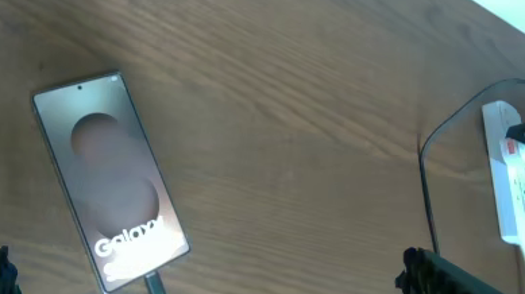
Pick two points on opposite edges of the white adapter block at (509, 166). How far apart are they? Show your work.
Real size: about 20.5 cm
Edges: (499, 101), (521, 243)
Apparent size = sqrt((521 - 499)^2 + (243 - 101)^2) = 144 px
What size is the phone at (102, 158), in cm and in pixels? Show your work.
Real size: about 16.0 cm
Edges: (72, 83), (148, 273)
Apparent size = sqrt((148 - 72)^2 + (273 - 83)^2) = 205 px
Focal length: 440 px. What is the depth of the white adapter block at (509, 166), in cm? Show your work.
Depth = focal length * real size / apparent size = 440 * 20.5 / 144 = 62.6 cm
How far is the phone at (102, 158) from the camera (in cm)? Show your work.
Depth = focal length * real size / apparent size = 440 * 16.0 / 205 = 34.3 cm
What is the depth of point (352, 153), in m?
0.50
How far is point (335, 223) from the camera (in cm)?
45.4
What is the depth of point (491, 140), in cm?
63.6
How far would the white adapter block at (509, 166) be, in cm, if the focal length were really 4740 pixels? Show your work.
Depth = focal length * real size / apparent size = 4740 * 20.5 / 144 = 674.8 cm
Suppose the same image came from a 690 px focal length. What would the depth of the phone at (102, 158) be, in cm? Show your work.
Depth = focal length * real size / apparent size = 690 * 16.0 / 205 = 53.9 cm
